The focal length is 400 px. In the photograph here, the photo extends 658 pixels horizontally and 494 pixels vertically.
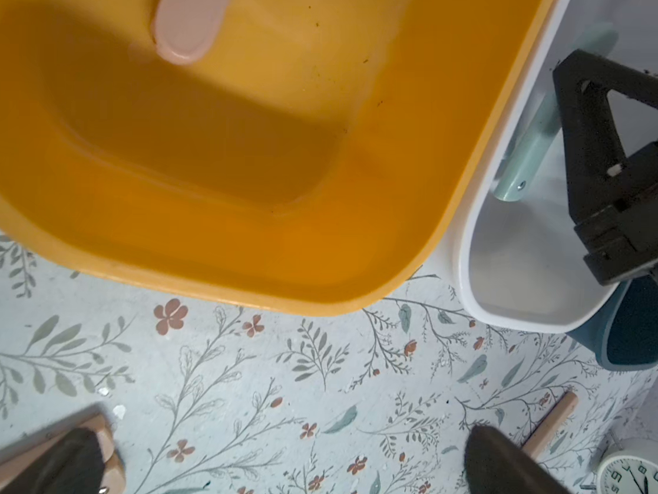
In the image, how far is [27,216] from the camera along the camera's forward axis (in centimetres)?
8.4

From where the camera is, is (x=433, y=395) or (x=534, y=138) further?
(x=433, y=395)

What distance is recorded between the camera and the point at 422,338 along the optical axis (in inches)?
11.17

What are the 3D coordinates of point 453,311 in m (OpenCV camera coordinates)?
(0.085, 0.042, 0.290)

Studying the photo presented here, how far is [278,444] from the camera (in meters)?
0.251

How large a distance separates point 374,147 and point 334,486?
0.766 feet

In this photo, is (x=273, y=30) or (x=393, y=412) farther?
(x=393, y=412)

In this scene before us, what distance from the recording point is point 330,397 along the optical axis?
0.849 feet

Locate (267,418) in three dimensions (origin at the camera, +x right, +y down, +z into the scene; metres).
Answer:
(-0.038, 0.095, 0.238)

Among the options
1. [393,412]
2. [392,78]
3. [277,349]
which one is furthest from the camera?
[393,412]

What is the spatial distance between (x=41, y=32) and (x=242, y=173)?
8.4cm

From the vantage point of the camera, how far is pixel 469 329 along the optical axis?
12.11 inches

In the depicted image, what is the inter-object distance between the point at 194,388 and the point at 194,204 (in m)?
0.098

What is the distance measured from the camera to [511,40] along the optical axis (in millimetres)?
146

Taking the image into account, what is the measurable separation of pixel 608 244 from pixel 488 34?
10.2 cm

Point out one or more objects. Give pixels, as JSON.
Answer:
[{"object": "yellow tub", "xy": [183, 253]}]

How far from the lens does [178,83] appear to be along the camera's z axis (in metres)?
0.145

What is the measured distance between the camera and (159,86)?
0.466ft
